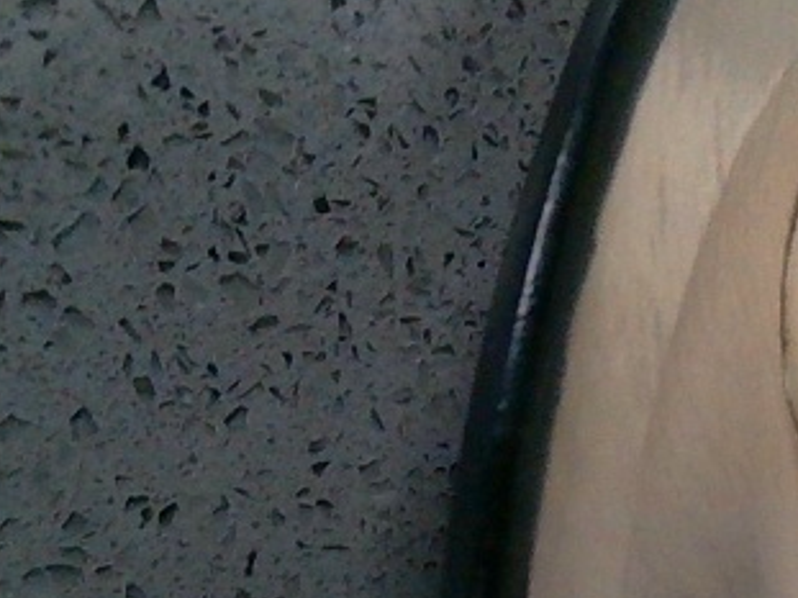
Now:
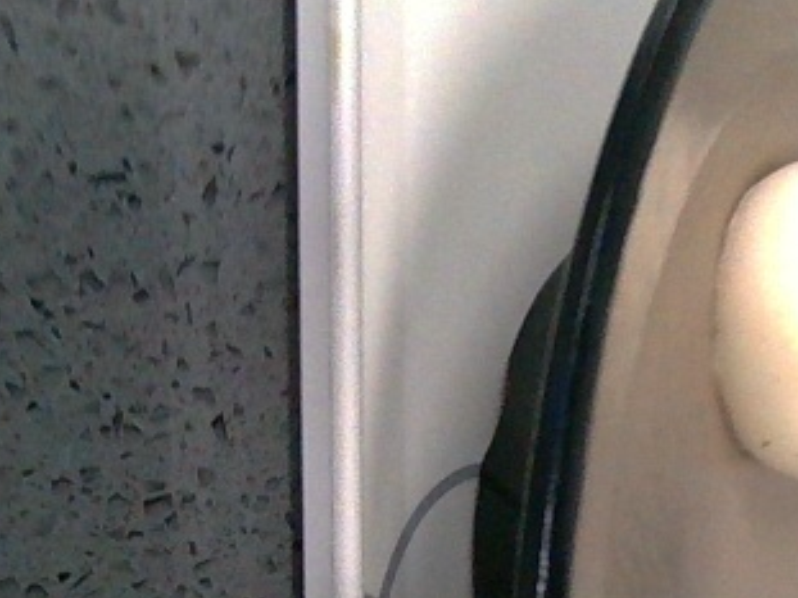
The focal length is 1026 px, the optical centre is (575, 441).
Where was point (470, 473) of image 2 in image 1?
out of view
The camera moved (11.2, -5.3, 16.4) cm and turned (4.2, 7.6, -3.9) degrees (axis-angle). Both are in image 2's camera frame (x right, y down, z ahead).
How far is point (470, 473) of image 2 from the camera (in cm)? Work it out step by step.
In image 1: out of view, so can't triangulate
Depth ≈ 16.0 cm
